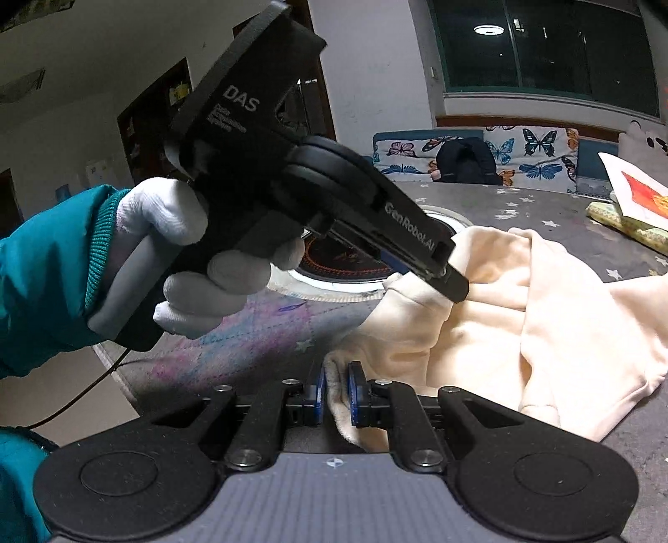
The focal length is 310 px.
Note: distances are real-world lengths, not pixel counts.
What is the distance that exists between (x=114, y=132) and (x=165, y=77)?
170.3 cm

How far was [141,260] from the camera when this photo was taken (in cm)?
12.7

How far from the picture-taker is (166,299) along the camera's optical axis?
0.446 feet

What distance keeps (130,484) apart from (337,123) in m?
2.467

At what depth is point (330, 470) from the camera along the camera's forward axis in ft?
0.176

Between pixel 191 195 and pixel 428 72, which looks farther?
pixel 428 72

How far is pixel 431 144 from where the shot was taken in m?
1.664

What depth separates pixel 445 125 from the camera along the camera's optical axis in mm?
1927

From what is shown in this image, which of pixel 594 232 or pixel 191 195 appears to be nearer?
pixel 191 195

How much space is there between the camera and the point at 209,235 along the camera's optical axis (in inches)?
5.26

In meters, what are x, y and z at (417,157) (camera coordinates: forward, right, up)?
(1.707, 0.491, 0.817)

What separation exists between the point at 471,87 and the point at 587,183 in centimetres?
132.6

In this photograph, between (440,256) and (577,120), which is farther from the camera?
(577,120)

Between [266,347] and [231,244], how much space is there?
136mm

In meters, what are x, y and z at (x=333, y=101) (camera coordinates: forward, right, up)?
(2.023, -0.020, 1.441)

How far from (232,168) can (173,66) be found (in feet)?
12.676

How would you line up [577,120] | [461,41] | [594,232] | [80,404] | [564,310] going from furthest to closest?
[461,41]
[577,120]
[80,404]
[594,232]
[564,310]

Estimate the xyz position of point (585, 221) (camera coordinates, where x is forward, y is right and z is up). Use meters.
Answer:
(0.360, 0.389, 0.112)

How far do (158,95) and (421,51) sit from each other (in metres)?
3.190

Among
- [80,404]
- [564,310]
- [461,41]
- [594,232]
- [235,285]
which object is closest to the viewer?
[235,285]

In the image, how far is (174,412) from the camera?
0.072 m

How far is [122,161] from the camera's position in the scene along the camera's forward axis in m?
3.731

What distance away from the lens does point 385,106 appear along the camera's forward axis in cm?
187.6
